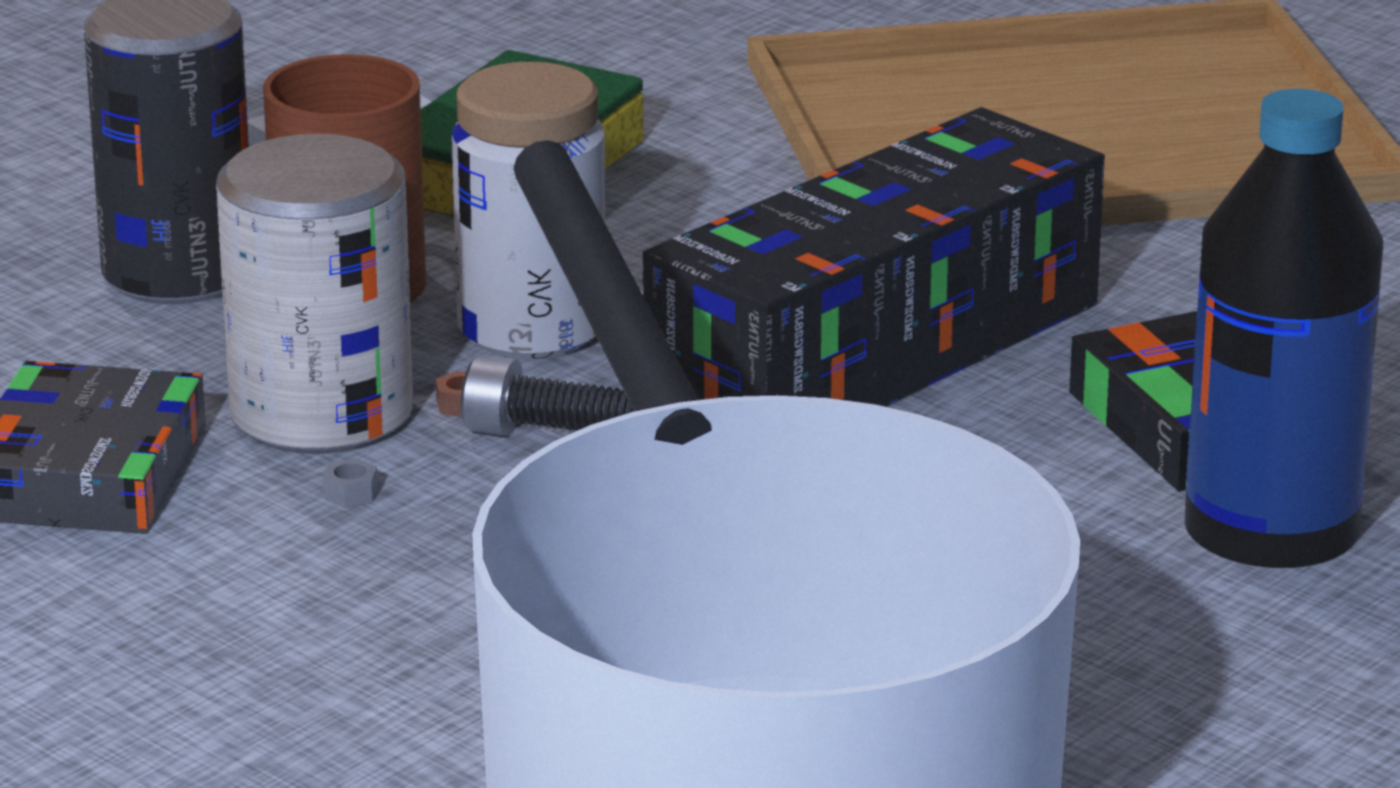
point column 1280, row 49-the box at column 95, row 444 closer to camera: The box at column 95, row 444.
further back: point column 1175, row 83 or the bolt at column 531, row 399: Point column 1175, row 83.
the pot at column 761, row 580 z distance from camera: 150 centimeters.
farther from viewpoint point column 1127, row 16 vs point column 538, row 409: Point column 1127, row 16.
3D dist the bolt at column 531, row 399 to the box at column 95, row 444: 17 centimeters.
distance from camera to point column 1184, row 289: 181 centimeters.
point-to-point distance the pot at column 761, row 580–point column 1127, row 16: 63 centimeters.
